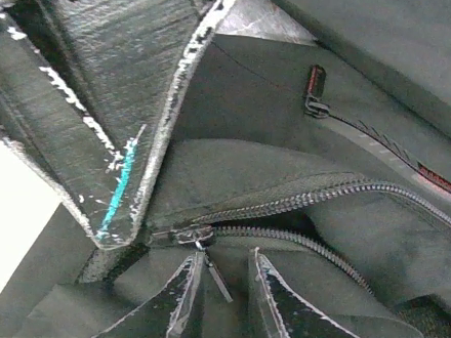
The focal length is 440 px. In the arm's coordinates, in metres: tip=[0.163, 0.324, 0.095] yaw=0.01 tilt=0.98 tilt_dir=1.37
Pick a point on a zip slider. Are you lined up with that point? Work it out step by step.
Zip slider: pixel (316, 109)
Spot straight below the gripper: (214, 261)
Gap right in the picture ~ 0.071 m
Gap up in the picture ~ 0.078 m
Picture right, in the arm's axes = (cos(yaw), sin(yaw)) = (cos(0.01), sin(0.01)) = (1.000, 0.010)
Picture up, in the arm's axes = (-sin(yaw), cos(yaw)) = (-0.010, 1.000)
Move = gap right * picture right + gap up * picture up = 0.071 * (1.000, 0.010) + 0.078 * (-0.010, 1.000) = (0.070, 0.079) m
Target = tip + move = (0.163, 0.324) + (0.070, 0.079) = (0.233, 0.403) m
Distance to move = sqrt(0.070**2 + 0.079**2) = 0.106 m
Lined up (within 0.02 m)? 0.106 >= 0.02, so no
